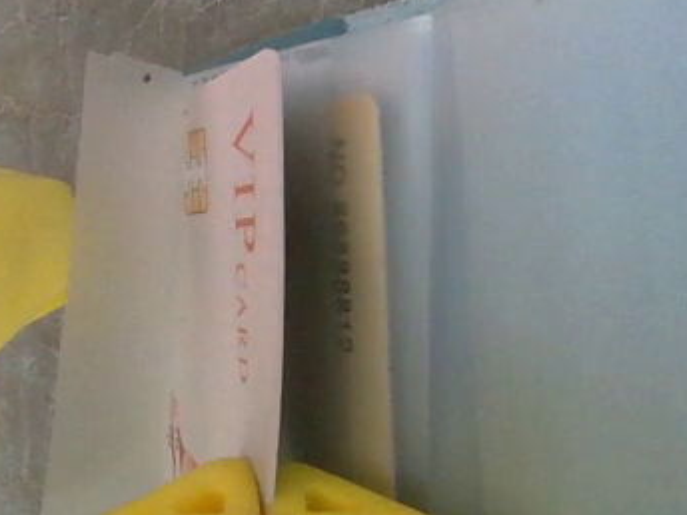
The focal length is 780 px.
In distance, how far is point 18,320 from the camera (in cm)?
10.6

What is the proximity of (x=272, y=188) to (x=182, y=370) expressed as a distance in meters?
0.042

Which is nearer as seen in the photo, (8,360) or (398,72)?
(398,72)

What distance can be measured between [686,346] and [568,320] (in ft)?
0.036

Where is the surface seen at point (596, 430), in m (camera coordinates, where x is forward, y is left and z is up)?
(0.081, -0.025, -0.017)

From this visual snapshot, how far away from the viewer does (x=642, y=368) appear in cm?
7.7

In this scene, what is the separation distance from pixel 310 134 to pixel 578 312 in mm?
41

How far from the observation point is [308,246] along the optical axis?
0.102 metres

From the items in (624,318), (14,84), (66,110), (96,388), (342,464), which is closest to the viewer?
(624,318)

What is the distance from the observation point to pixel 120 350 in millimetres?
122

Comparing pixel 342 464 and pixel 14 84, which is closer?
pixel 342 464

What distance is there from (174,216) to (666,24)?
0.070 m

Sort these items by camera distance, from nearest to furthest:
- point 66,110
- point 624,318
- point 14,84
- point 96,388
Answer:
point 624,318
point 96,388
point 66,110
point 14,84

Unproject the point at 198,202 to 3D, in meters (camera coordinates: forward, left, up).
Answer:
(0.107, 0.020, 0.008)

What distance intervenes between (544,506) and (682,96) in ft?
0.141

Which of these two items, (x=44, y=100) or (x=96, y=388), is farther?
(x=44, y=100)

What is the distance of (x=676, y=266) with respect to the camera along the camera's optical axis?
0.075 metres

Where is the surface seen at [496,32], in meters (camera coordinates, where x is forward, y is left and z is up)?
(0.085, -0.016, 0.024)

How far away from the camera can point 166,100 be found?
11.5 centimetres

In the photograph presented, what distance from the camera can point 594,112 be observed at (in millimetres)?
79

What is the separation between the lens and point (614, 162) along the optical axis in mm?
78

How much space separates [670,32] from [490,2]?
2.0cm

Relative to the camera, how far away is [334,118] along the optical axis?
100 millimetres
